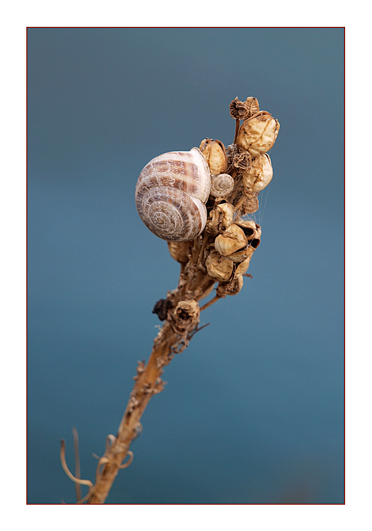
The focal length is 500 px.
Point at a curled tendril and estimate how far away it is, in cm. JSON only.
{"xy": [72, 476], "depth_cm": 15.8}
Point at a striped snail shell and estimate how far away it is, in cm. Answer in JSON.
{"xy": [174, 195], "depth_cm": 12.4}
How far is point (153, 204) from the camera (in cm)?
12.6
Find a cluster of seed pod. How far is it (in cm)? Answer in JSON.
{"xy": [213, 196], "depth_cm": 13.0}
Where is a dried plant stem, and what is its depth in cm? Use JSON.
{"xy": [195, 279], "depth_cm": 14.4}
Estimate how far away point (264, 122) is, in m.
0.123
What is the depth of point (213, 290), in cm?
14.9
